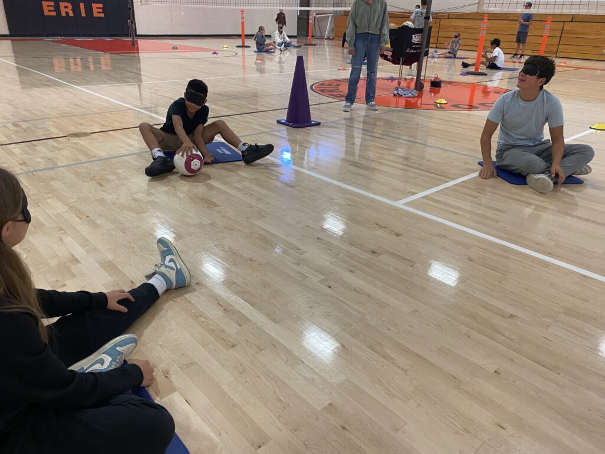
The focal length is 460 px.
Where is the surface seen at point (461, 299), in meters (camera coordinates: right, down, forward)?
(0.79, 0.36, 2.29)

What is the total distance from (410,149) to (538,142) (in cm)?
125

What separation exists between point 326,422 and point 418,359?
1.68ft

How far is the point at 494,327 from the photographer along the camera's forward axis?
209cm

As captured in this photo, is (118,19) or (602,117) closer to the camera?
(602,117)

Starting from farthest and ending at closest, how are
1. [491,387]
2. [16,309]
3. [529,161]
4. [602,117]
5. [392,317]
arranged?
[602,117]
[529,161]
[392,317]
[491,387]
[16,309]

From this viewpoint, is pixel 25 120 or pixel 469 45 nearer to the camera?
pixel 25 120

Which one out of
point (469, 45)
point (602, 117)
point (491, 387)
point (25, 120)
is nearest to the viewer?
point (491, 387)

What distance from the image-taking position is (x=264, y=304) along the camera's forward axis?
2.21 metres

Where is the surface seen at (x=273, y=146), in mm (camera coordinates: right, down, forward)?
(-278, -767, 4359)

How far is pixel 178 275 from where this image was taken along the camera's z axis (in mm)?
2293

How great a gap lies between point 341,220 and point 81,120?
395 centimetres

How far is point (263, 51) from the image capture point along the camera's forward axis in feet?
49.7

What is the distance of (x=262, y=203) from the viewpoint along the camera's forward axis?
335 centimetres

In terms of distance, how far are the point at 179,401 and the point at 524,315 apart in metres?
1.60

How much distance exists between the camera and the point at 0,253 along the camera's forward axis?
3.81ft

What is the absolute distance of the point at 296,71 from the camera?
5422 millimetres

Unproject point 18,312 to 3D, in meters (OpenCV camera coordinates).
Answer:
(-0.69, 0.21, 1.12)

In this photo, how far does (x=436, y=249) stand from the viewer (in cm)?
278

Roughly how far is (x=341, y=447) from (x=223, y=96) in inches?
258

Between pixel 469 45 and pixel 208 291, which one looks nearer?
pixel 208 291

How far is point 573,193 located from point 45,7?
18.5 m

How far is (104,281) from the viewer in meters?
2.33
